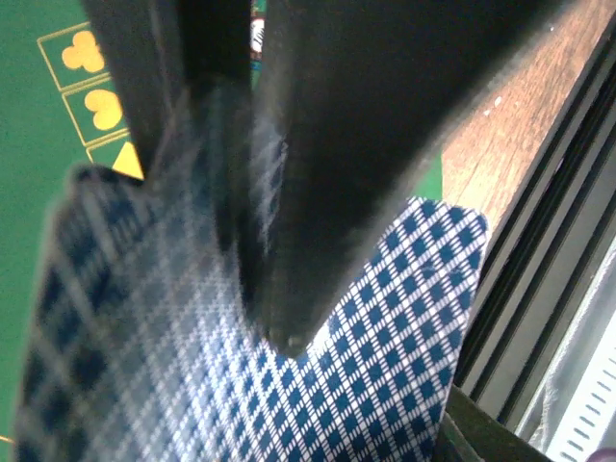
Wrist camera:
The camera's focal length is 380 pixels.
Pixel (9, 350) lies at roughly 25.7 cm from the camera.
Looking through the camera, pixel (497, 211) is about 31.7 cm away.
Going straight from pixel (41, 205) to pixel (9, 350) covers 10.3 cm.
From pixel (374, 391) to pixel (497, 211) it is 29.9 cm.
The Euclidean distance from pixel (93, 164) to pixel (599, 359) measures 43.5 cm.
